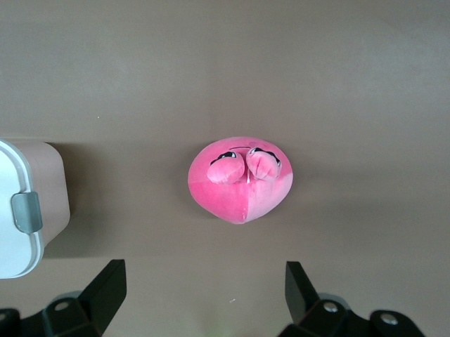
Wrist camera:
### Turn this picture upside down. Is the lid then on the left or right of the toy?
Right.

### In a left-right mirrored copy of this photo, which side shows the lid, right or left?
Right.

